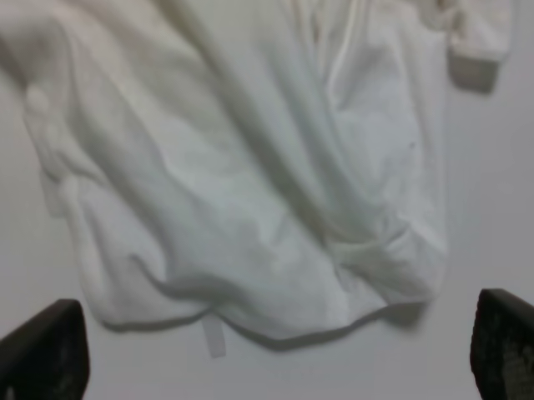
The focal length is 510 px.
1. Tell me if the tool tip is pointed at the wrinkled white cotton T-shirt at pixel (239, 152) with no more than 10 mm of miss. Answer yes or no.
No
